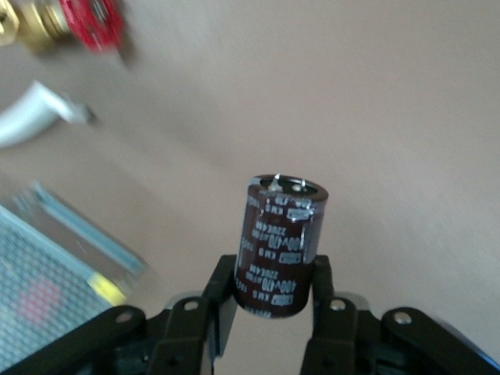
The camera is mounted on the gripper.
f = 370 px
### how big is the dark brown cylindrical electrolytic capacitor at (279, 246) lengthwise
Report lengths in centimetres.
Roughly 5.1 centimetres

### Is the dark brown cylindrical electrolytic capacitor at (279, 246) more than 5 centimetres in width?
No

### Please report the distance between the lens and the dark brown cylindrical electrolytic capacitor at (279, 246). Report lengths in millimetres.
Roughly 125 millimetres

